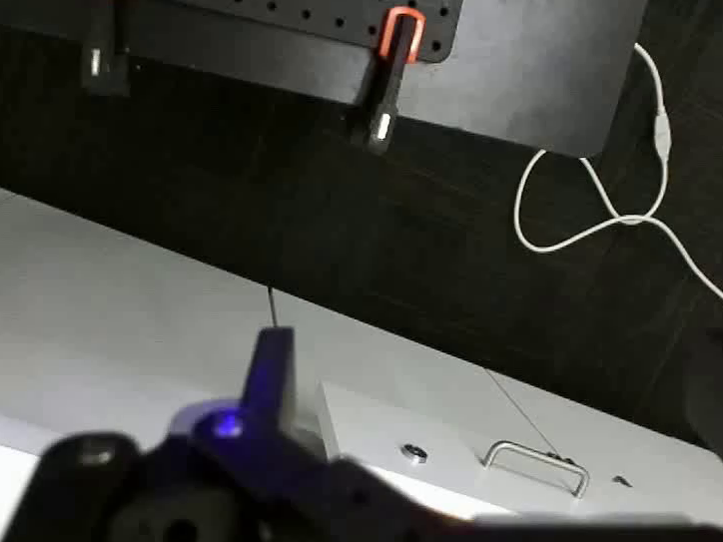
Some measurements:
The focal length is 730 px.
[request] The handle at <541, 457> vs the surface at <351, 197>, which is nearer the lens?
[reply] the handle at <541, 457>
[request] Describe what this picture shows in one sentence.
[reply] A tilted view past a blurry dark gripper shows pale panels with a metal handle and a round lock-like fitting, a dark floor, and a dark tabletop with clamps and a white cable beside it.
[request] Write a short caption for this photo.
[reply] Robot gripper's view of a workspace
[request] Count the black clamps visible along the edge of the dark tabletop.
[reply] Two clamps
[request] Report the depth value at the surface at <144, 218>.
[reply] roughly 1248 millimeters
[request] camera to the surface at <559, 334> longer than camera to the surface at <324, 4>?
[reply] yes
